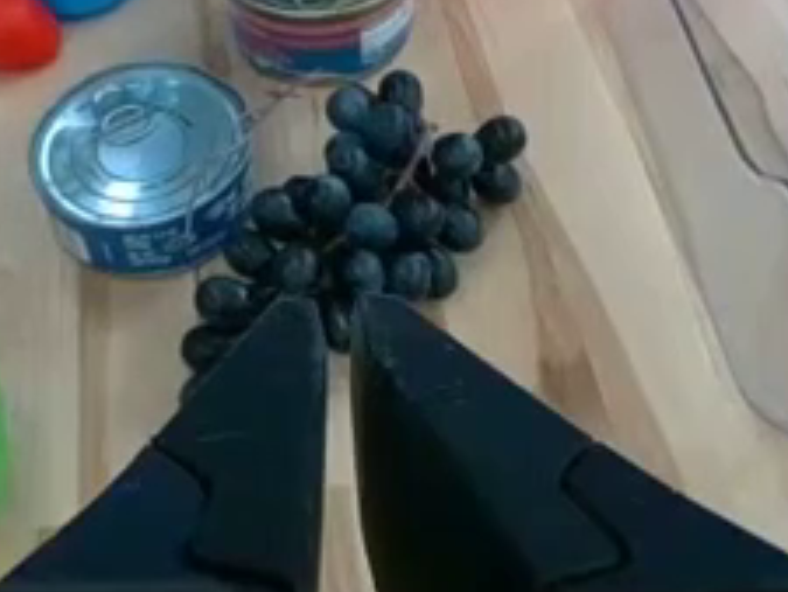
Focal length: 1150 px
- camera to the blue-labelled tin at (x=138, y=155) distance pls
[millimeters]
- About 428 millimeters.
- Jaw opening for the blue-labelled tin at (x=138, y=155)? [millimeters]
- My estimate is 80 millimeters.
